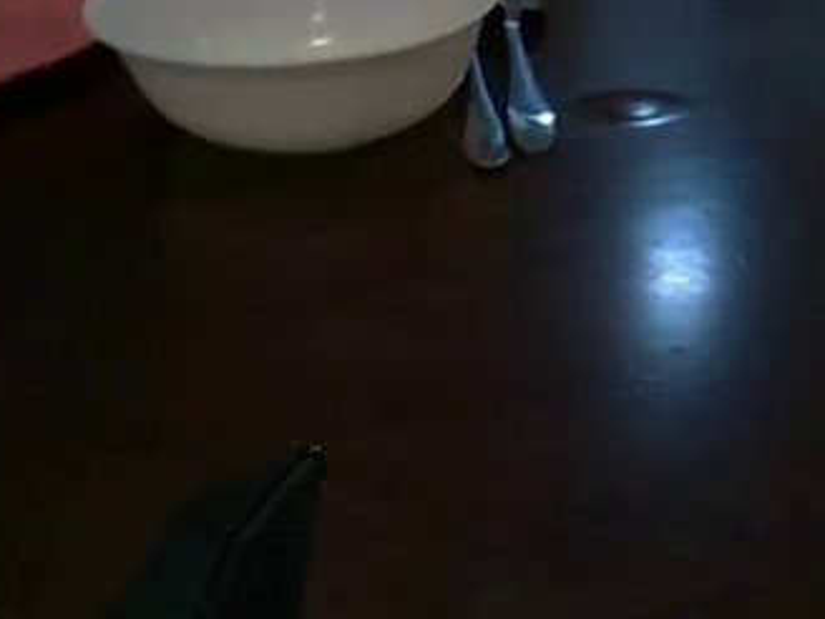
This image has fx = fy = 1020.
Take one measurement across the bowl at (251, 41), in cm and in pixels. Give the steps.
Physical size ≈ 12.7 cm
Edges: (101, 41), (479, 41)
Apparent size = 479 - 101 = 378 px
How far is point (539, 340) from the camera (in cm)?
27.9
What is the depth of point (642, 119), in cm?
39.8
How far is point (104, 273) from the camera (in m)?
0.315
